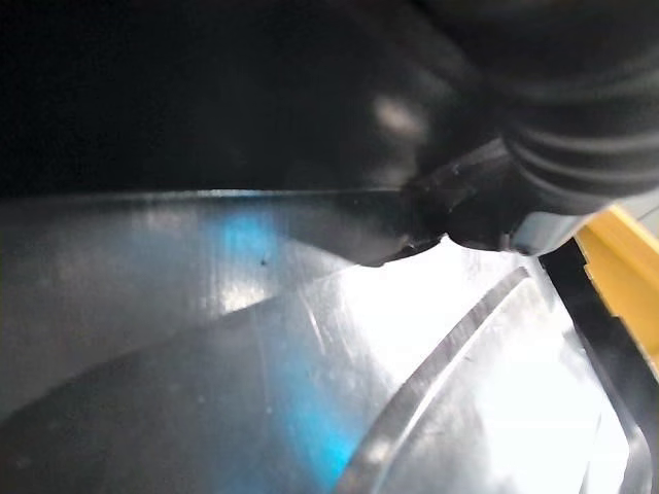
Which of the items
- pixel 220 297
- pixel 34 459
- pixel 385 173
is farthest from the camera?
pixel 385 173

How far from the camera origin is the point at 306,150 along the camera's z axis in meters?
0.07

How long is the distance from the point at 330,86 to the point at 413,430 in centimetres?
9.2

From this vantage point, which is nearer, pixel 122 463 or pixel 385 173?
pixel 122 463

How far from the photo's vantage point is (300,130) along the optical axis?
68 mm

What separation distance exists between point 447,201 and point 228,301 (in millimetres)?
81

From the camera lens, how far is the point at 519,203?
90 millimetres

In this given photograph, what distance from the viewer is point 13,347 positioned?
0.05 meters

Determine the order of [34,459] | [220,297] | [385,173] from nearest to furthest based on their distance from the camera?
[34,459]
[220,297]
[385,173]

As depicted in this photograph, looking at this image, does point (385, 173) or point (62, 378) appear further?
point (385, 173)

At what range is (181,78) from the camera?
4.9 cm

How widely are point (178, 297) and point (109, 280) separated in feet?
0.04

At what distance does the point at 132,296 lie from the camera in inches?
2.43

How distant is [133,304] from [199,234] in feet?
0.06

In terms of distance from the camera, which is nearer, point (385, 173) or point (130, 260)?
point (130, 260)

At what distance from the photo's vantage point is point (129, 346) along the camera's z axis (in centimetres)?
6.0

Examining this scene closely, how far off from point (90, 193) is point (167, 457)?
0.174ft

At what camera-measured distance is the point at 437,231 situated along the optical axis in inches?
4.43

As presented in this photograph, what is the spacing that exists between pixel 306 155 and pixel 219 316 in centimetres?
4.3

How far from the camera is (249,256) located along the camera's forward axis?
0.254 ft

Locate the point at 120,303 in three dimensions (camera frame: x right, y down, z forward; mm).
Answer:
(-42, 9, 61)

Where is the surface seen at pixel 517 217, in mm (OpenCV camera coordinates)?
(53, -12, 92)

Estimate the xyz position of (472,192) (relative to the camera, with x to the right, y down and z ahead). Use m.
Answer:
(0.045, -0.022, 0.105)
